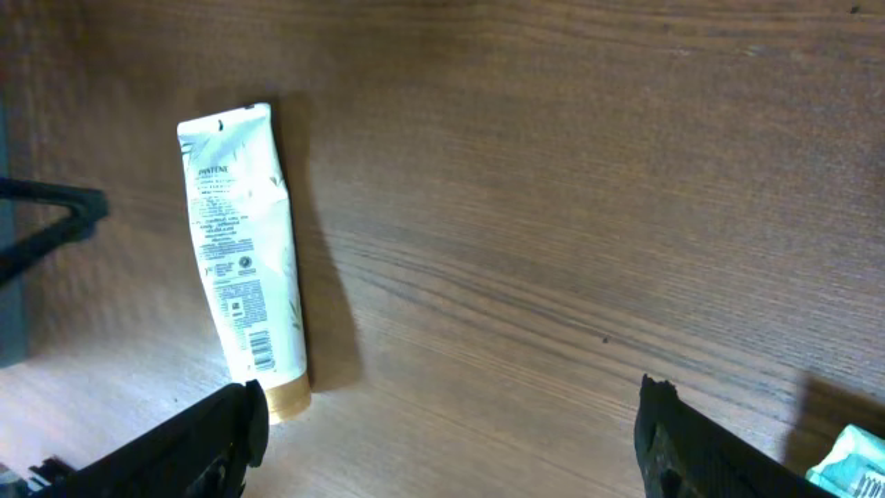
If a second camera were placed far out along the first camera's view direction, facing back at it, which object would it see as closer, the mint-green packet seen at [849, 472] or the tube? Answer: The tube.
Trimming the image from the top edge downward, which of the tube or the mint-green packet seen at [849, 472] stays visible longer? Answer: The mint-green packet.
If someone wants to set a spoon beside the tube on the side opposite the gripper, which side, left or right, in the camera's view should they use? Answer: Left.
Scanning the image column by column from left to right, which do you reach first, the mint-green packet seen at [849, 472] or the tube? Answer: The tube.
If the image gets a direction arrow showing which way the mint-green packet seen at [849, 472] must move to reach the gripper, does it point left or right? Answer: Left.
